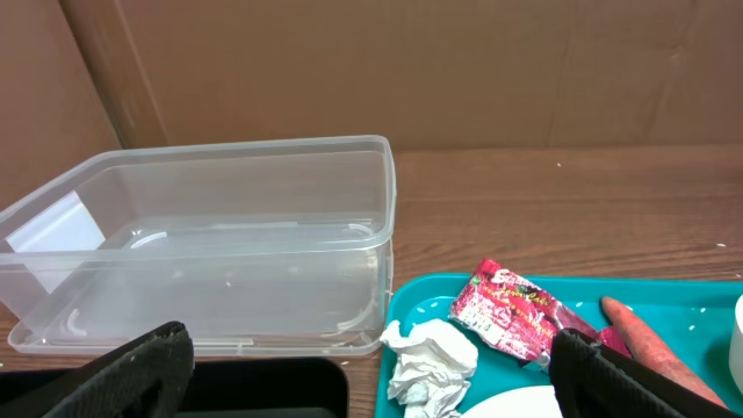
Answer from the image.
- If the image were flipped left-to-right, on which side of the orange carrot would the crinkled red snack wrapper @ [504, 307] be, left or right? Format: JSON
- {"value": "right"}
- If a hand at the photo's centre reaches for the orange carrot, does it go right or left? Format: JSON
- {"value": "right"}
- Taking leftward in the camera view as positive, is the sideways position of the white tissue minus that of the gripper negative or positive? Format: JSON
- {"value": "negative"}
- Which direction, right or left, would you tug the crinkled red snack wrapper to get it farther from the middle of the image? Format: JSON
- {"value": "right"}
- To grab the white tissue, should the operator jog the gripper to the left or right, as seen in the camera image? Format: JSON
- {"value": "right"}
